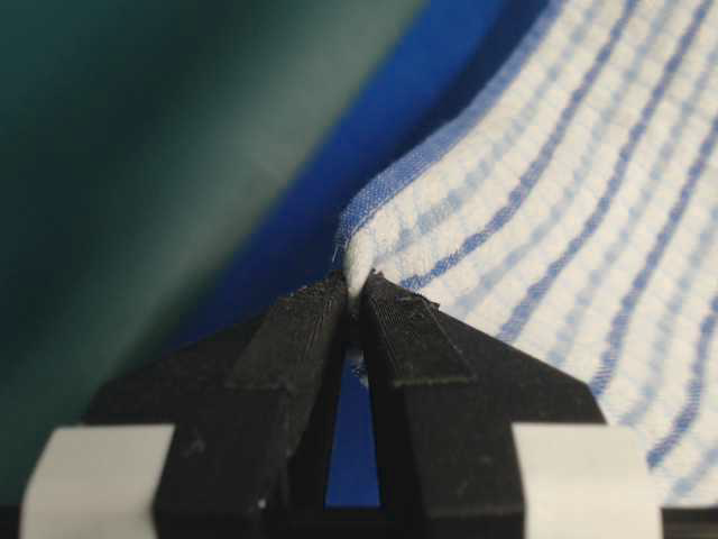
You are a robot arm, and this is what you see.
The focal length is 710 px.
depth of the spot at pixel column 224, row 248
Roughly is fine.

Depth: 24 centimeters.

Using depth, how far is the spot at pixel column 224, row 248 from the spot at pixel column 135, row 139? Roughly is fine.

Approximately 5 centimeters.

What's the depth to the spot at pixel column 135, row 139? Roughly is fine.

The depth is 24 centimeters.

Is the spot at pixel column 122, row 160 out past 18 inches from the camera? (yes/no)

no

